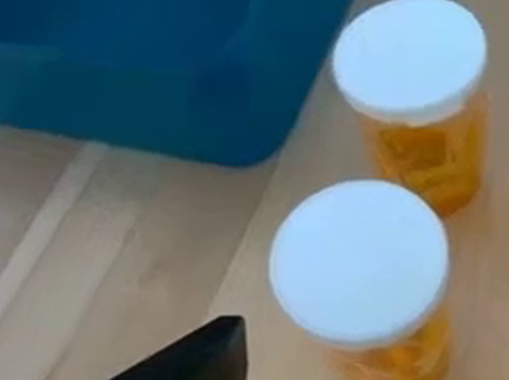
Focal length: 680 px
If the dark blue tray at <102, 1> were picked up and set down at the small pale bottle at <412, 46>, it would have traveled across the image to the right.
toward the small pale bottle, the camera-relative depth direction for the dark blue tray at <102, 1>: closer
